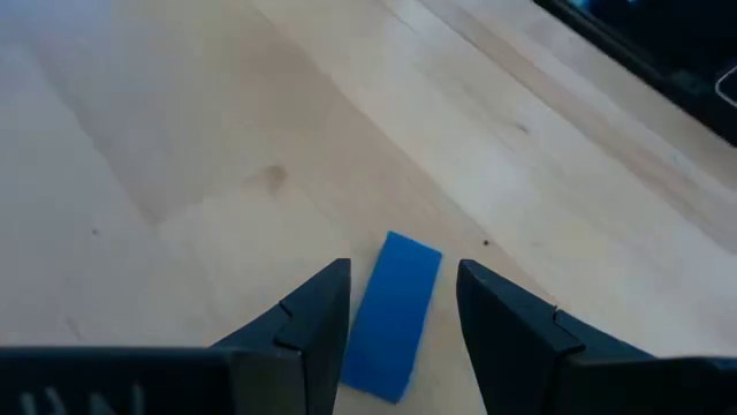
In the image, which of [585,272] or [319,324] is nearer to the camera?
[319,324]

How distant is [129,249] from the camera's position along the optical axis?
0.368 feet

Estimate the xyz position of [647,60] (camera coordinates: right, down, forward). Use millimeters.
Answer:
(184, -100, 246)

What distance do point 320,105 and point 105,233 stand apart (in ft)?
0.307

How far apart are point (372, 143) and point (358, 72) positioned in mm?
45

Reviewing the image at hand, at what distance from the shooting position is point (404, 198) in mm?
146

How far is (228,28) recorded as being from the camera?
0.175 meters

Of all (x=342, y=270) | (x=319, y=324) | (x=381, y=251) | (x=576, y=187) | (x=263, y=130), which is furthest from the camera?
(x=576, y=187)

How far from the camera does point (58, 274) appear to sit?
0.104 metres

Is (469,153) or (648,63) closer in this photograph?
(469,153)

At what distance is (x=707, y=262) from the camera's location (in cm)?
16.5

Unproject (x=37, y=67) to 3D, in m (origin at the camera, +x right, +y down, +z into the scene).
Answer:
(-0.126, -0.054, 0.139)

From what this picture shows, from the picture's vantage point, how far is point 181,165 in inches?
5.17

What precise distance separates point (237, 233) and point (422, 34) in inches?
6.14

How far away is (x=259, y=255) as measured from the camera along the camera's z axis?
0.395 feet

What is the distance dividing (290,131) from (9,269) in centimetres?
9.6

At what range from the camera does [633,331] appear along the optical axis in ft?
0.449
